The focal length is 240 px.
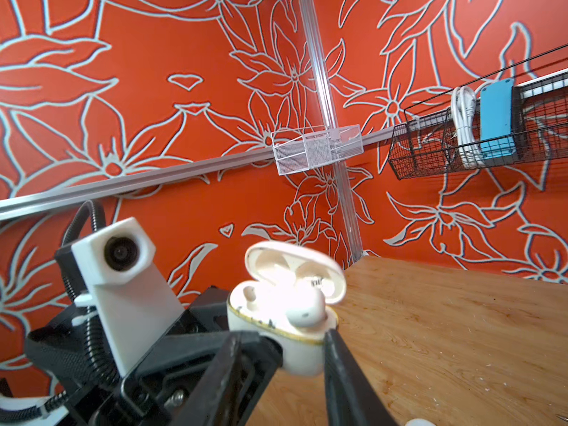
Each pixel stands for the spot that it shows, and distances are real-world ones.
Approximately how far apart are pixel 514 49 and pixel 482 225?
0.37 m

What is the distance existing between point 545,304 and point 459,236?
223 mm

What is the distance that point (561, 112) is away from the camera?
461 mm

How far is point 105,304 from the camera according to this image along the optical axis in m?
0.14

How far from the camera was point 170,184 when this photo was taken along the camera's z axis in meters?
0.56

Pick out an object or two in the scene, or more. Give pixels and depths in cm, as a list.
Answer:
- charging case (263,306): 11.2 cm

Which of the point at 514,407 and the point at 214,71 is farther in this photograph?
the point at 214,71

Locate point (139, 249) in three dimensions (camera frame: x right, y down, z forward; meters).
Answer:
(-0.093, 0.021, 0.153)

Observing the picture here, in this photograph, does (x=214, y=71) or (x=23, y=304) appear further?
(x=214, y=71)

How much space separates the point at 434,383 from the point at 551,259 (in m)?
0.42

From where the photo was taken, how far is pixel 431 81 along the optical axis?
2.002 feet

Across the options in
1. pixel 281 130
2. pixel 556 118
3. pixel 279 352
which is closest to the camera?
pixel 279 352

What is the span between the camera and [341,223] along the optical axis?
3.023 feet

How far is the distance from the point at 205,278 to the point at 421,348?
487mm

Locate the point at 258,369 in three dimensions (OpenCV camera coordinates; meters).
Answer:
(-0.011, 0.066, 0.109)

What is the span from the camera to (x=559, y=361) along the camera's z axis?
0.37 meters

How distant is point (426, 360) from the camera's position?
42.3 centimetres

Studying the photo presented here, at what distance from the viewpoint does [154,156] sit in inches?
21.46
